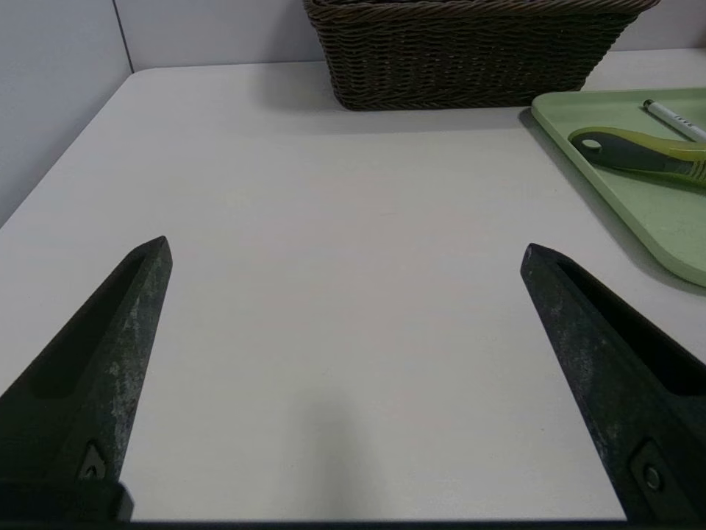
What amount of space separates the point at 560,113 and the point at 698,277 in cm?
23.2

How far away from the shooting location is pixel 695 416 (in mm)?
74

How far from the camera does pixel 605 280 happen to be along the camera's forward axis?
0.931 ft

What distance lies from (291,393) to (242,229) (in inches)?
5.40

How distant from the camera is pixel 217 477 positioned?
0.187 meters

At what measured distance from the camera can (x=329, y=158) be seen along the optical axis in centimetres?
39.4

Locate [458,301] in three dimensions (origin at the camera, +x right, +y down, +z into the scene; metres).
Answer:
(0.057, 0.020, 0.268)

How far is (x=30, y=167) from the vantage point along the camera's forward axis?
37.3 cm

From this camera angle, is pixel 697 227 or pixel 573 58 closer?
pixel 697 227

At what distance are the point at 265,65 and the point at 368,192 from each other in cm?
31.9

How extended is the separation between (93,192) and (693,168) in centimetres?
43.5

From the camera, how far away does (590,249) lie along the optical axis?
1.004 ft

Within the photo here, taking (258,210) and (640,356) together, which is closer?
(640,356)

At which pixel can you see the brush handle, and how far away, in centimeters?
(670, 155), 34.8 centimeters

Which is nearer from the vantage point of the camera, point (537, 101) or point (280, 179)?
point (280, 179)

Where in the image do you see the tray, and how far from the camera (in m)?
[685, 221], 0.326 m

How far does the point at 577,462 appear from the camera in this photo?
198 millimetres

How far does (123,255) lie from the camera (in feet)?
0.967

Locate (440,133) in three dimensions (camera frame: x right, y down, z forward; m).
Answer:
(0.077, -0.116, 0.430)
